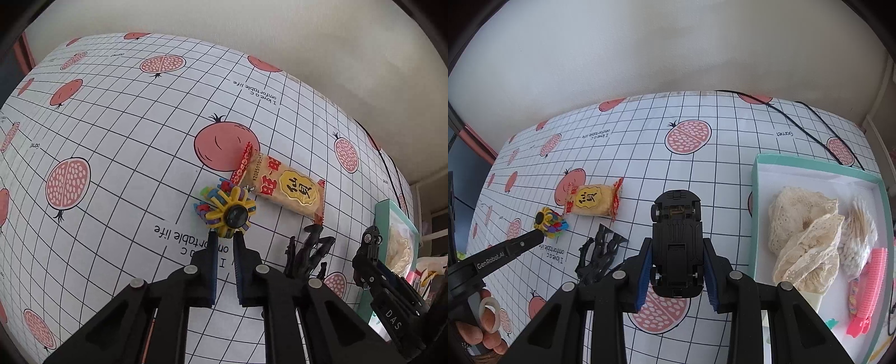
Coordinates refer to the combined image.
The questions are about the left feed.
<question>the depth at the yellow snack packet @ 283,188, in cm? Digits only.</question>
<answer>14.4</answer>
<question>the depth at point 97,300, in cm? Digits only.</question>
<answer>10.4</answer>
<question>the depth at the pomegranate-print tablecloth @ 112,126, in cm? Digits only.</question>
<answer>15.5</answer>
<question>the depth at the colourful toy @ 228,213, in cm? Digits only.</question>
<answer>11.9</answer>
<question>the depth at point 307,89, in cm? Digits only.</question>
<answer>24.6</answer>
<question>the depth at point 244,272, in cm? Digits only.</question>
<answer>7.6</answer>
